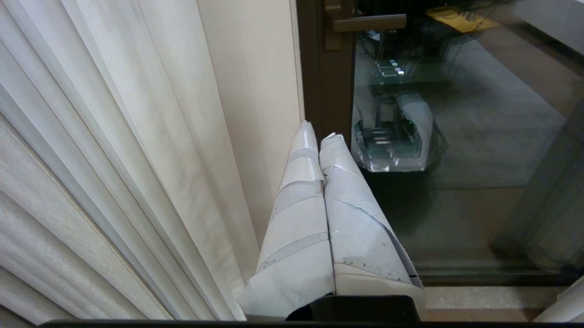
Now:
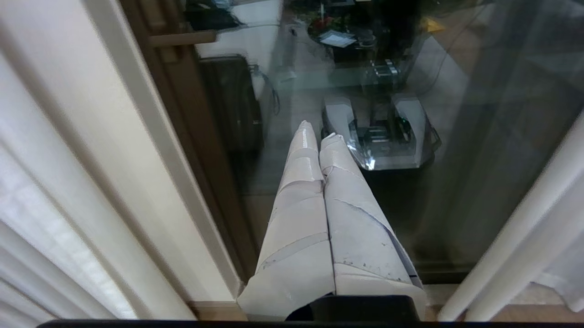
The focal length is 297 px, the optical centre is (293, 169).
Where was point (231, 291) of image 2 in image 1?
hidden
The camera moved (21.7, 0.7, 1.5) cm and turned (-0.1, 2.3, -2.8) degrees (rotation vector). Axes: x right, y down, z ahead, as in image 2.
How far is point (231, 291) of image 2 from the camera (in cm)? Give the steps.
Same point in image 1: hidden, so can't triangulate
Depth by eye ≈ 106.2 cm
